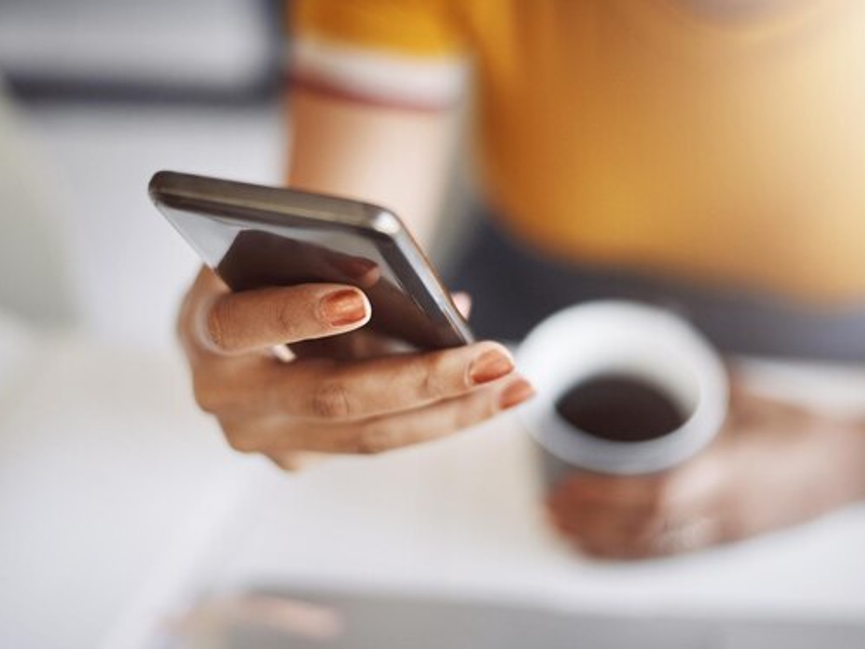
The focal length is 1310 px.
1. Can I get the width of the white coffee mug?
The real-world width of the white coffee mug is close to 8.4 cm.
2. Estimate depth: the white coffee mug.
The camera sees the white coffee mug at a depth of 53.9 cm.
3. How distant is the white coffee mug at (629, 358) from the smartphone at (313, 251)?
The Euclidean distance from the smartphone at (313, 251) to the white coffee mug at (629, 358) measures 21.7 cm.
